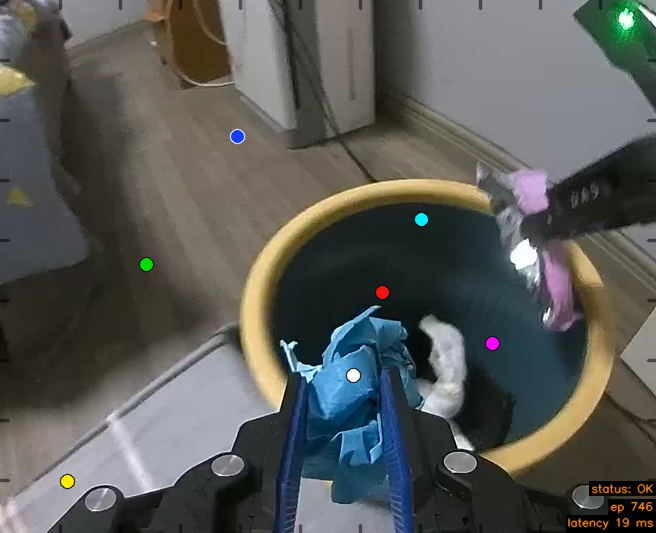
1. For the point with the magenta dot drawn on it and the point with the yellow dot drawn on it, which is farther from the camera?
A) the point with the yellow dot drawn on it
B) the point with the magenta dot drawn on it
B) the point with the magenta dot drawn on it
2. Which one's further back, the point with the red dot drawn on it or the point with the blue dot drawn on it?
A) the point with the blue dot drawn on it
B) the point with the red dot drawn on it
A) the point with the blue dot drawn on it
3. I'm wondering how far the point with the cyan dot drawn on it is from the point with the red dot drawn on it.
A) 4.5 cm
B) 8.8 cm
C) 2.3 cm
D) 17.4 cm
B) 8.8 cm
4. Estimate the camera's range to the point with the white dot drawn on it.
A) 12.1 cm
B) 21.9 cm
A) 12.1 cm
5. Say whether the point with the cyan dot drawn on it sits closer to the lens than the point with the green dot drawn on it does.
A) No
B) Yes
B) Yes
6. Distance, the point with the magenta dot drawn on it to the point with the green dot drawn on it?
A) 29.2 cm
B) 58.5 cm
B) 58.5 cm
